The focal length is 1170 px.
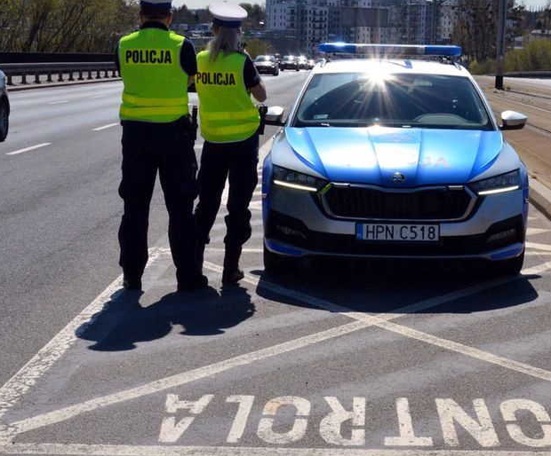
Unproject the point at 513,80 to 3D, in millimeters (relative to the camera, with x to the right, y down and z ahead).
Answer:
(16214, -10093, 79878)

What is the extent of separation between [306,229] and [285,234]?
0.68ft

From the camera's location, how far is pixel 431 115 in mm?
9244

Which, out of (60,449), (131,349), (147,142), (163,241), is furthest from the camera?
(163,241)

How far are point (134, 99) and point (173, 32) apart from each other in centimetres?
51

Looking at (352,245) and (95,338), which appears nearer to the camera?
(95,338)

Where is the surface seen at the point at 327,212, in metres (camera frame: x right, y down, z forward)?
(0.35, -0.10, 7.78)

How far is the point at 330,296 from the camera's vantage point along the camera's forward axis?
7.72 m

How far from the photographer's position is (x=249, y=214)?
322 inches

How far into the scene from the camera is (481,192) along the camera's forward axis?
25.7 feet

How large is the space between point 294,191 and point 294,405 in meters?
2.92

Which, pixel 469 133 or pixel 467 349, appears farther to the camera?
pixel 469 133

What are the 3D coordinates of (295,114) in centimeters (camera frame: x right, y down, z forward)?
(16, -89, 920)

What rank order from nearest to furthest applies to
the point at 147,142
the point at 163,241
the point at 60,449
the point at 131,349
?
the point at 60,449
the point at 131,349
the point at 147,142
the point at 163,241

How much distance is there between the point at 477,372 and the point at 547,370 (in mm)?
365

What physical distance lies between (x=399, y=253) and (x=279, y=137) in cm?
169

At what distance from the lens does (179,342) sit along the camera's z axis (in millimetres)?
6347

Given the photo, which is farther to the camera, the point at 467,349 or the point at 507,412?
the point at 467,349

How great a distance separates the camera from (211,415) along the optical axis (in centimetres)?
500

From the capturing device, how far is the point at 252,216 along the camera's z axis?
1174 cm

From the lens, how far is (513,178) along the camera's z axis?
807cm

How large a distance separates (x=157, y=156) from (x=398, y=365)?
255cm

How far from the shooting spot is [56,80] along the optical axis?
180 ft
